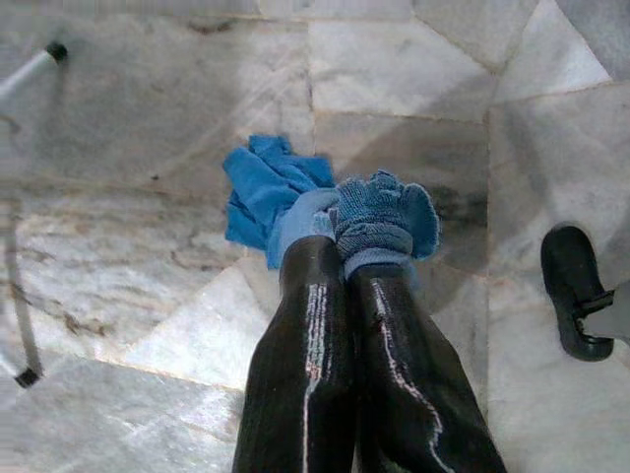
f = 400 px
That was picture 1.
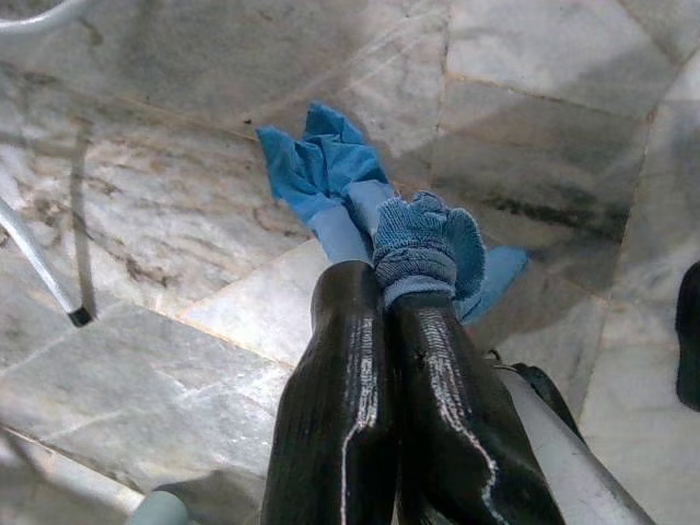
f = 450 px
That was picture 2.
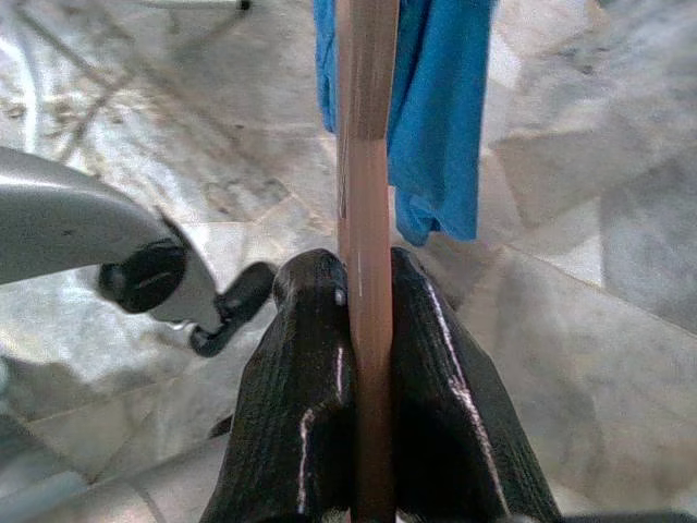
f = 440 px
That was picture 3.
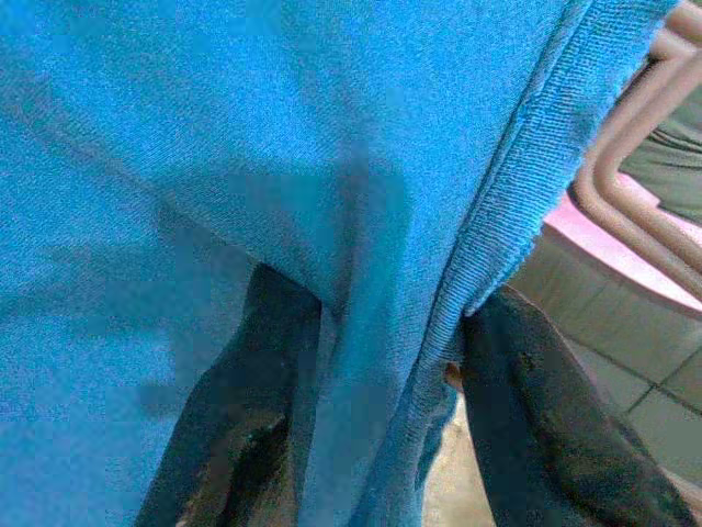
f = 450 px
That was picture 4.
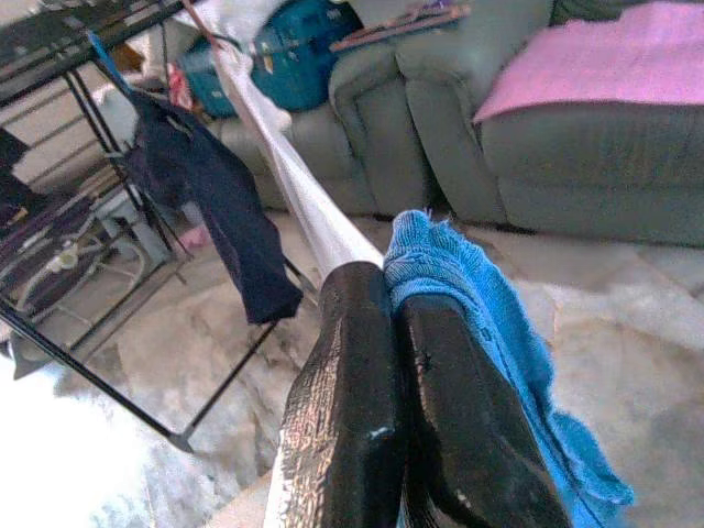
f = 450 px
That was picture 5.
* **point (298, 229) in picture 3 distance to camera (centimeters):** 80.5
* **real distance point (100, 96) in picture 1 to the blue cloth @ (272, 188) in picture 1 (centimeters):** 37.1
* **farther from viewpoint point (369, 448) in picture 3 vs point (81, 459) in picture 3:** point (81, 459) in picture 3
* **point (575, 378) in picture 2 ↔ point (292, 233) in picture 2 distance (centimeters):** 45.1
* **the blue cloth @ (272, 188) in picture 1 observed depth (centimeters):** 61.7
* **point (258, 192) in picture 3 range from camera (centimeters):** 83.3
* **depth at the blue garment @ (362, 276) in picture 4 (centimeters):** 8.4
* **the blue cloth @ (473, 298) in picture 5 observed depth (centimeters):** 9.2
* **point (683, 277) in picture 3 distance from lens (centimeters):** 75.4
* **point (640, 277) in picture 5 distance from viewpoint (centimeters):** 102.5
